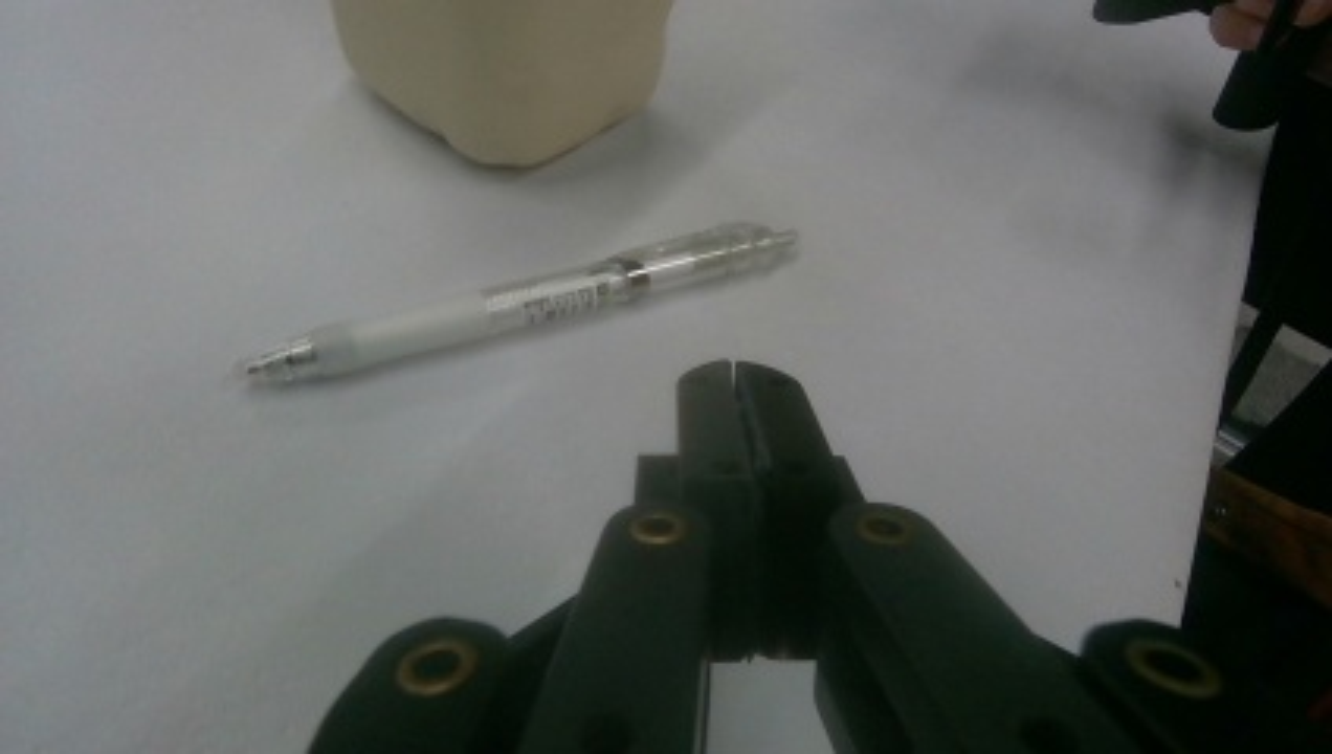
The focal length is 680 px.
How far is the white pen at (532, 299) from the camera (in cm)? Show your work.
True size: about 14.9 cm
Edge pixels: (244, 373), (792, 234)
Apparent size = sqrt((792 - 244)^2 + (373 - 234)^2) = 565 px
Distance = focal length * true size / apparent size = 680 * 14.9 / 565 = 17.9 cm
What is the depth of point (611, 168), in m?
0.219
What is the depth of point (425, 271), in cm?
17.9
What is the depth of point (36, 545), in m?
0.124
